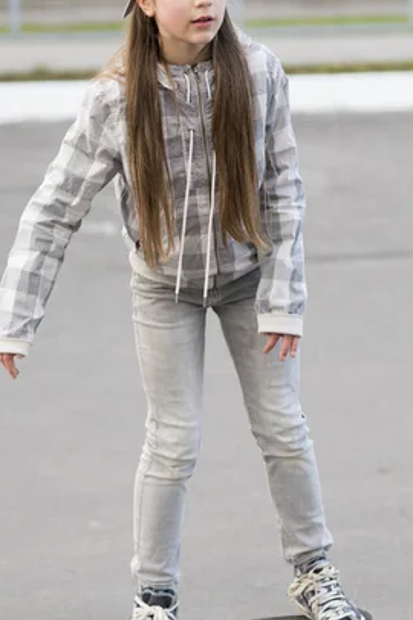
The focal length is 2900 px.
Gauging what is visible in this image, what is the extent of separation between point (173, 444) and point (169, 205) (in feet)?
1.81

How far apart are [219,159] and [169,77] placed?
0.20 metres

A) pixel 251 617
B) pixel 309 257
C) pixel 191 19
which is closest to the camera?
pixel 191 19

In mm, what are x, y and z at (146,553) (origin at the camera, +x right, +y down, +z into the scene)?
(-132, 533, 6356)

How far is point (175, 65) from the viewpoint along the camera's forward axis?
19.9 ft

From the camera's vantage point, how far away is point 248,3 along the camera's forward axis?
41582mm

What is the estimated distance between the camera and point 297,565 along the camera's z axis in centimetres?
650

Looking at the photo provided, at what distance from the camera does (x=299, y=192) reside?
6.22m

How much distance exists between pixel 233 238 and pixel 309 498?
2.16 feet

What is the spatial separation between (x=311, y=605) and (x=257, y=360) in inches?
22.5

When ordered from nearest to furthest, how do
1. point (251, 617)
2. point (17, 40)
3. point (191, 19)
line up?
point (191, 19) → point (251, 617) → point (17, 40)

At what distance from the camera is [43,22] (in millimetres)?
37804

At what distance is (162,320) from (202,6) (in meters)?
0.74

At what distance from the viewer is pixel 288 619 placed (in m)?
6.57

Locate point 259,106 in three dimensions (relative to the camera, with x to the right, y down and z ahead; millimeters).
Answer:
(110, -426, 6068)

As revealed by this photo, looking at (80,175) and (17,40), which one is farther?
(17,40)

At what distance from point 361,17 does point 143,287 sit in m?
32.1

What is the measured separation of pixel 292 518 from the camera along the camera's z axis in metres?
6.42

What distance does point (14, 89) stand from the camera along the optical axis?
26259 mm

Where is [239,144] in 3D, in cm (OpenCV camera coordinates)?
(7, -34, 599)

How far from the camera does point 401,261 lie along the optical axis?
564 inches

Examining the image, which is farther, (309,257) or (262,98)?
(309,257)

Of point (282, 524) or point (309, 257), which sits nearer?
point (282, 524)
